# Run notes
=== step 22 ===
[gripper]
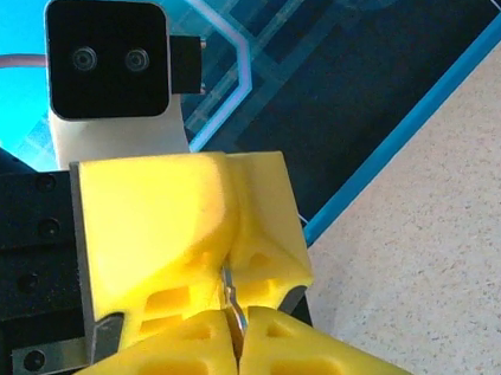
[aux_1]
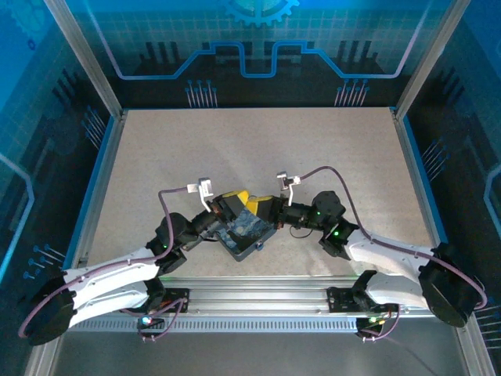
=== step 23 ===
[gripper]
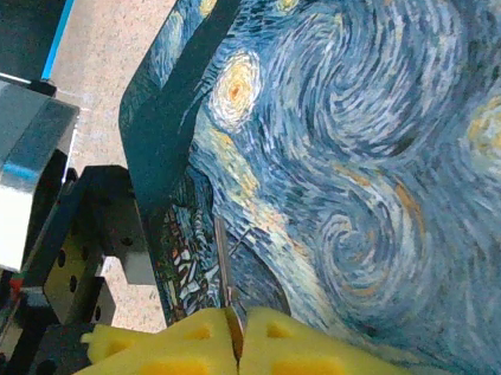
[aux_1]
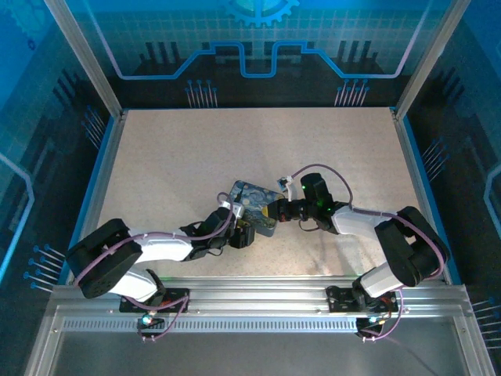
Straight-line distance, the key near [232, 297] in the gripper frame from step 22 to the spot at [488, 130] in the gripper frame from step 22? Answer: 0.511 metres
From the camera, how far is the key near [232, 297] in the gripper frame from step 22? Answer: Around 0.093 metres.
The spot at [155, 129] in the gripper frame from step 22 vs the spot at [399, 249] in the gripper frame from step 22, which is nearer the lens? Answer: Looks like the spot at [155, 129] in the gripper frame from step 22.
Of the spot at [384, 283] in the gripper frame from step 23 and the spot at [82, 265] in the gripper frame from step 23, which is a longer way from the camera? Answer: That would be the spot at [82, 265] in the gripper frame from step 23.
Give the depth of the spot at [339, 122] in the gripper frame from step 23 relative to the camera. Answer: About 0.100 metres.
